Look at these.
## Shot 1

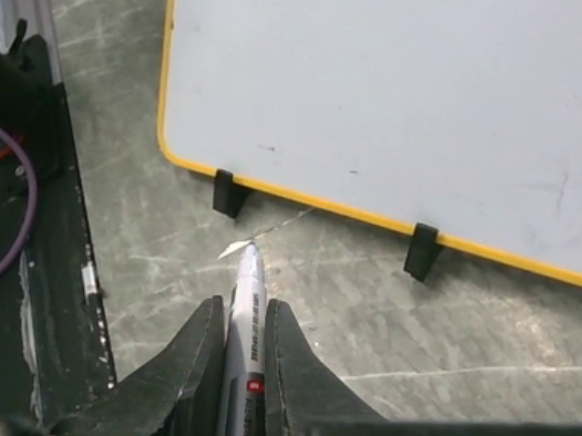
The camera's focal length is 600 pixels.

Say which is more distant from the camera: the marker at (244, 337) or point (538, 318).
point (538, 318)
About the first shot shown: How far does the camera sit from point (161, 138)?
18.5 inches
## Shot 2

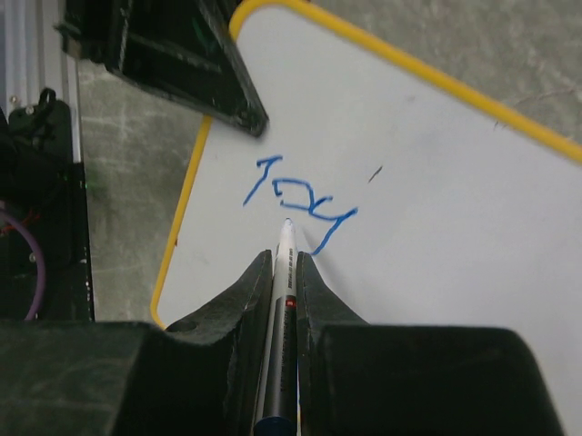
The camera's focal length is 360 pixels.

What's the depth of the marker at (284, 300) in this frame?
4.9 inches
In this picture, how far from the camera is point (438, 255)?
7.7 inches
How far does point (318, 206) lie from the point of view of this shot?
8.4 inches
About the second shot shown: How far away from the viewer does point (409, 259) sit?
8.0 inches
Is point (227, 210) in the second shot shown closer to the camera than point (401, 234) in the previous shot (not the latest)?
yes
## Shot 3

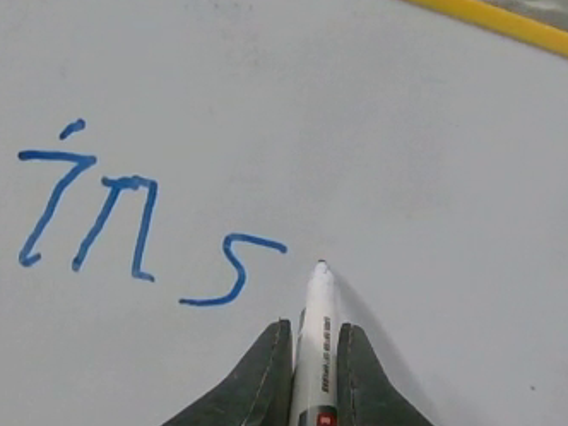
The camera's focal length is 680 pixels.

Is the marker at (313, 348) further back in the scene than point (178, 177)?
no
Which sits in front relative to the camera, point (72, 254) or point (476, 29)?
point (476, 29)
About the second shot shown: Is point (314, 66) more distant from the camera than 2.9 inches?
yes
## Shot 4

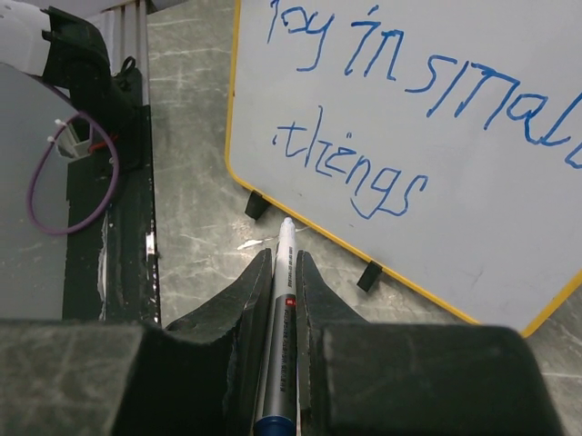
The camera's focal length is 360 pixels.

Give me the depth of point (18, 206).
19.6 inches
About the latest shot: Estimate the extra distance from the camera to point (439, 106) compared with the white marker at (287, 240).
4.6 inches
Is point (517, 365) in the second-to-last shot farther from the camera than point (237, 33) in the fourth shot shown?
no
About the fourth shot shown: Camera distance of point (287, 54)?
12.8 inches
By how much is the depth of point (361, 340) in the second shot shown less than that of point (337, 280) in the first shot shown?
14.2 inches
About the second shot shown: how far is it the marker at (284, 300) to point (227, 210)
5.0 inches
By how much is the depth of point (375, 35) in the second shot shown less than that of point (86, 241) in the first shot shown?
3.2 inches
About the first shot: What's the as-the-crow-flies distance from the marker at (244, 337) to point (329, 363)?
9.6 inches
